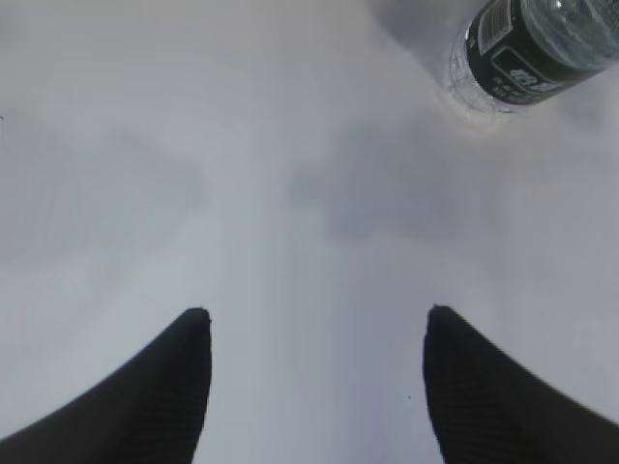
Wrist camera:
The gripper's remaining advance to be level with the bottle at (523, 50) is 12.0 cm.
Horizontally, the bottle at (523, 50) is offset from the gripper to the right.
